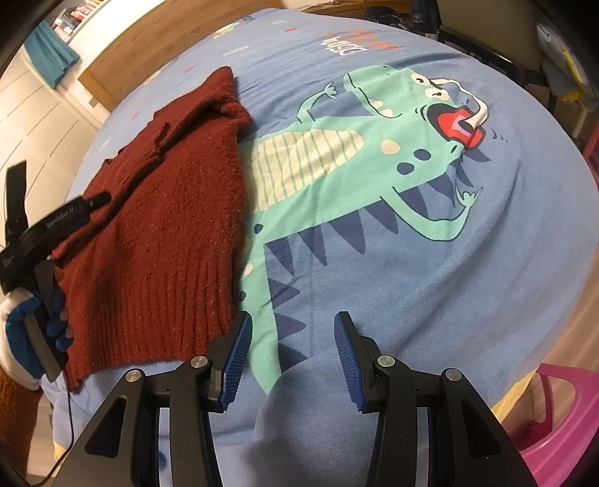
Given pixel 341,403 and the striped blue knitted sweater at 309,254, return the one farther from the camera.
No striped blue knitted sweater in view, so I can't say.
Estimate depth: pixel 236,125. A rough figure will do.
About 19 centimetres from the camera.
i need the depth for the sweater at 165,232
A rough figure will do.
The depth is 19 centimetres.
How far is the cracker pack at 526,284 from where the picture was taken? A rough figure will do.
I'd need a view that shows the cracker pack, and this one doesn't.
